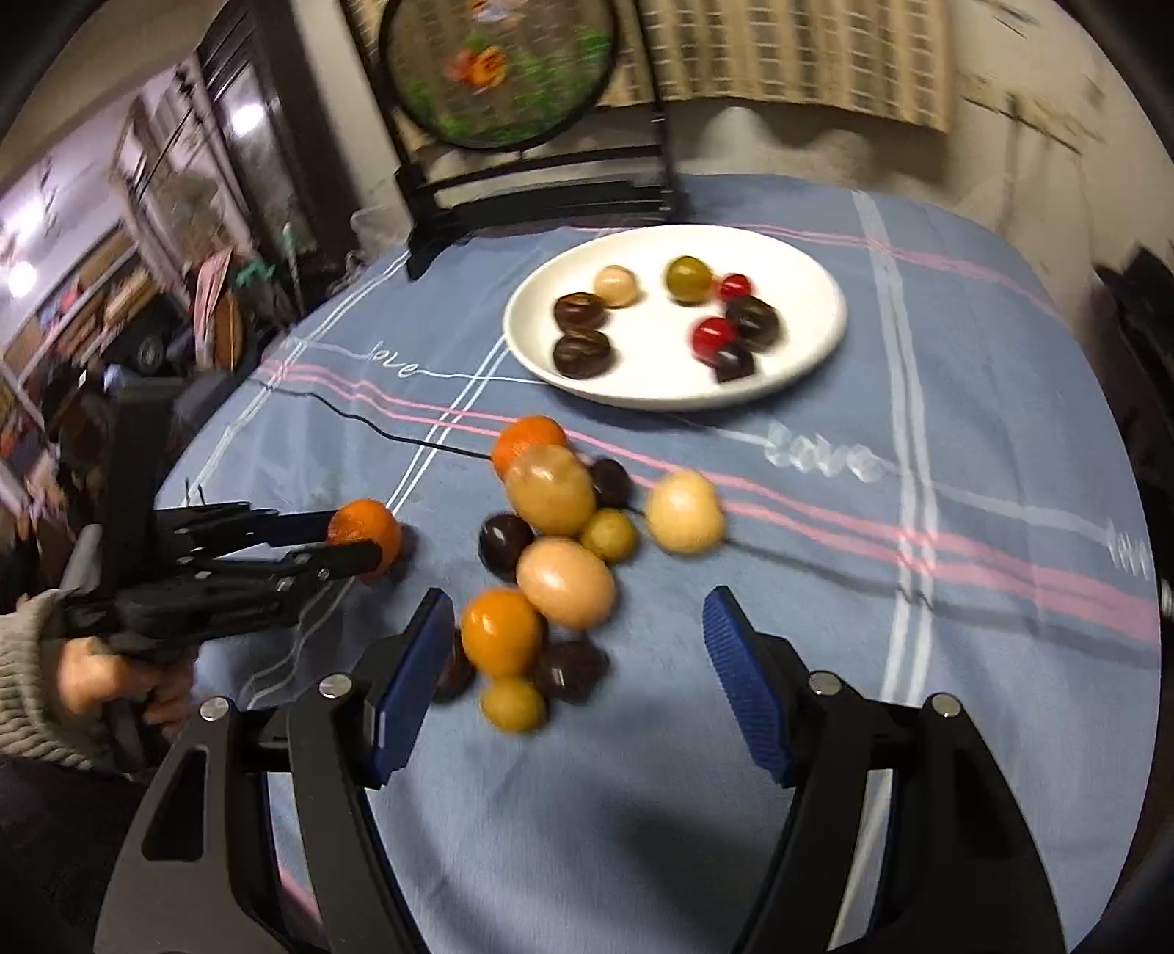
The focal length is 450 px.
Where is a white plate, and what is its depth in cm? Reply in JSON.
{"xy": [654, 372], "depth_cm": 29.9}
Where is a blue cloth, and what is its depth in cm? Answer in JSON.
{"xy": [935, 511], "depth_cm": 18.3}
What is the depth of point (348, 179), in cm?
121.9
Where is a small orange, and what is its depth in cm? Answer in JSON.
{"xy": [527, 432], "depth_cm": 24.9}
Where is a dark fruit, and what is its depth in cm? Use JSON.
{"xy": [507, 534], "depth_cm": 22.0}
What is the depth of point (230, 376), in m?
1.479
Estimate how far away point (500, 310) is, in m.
0.402
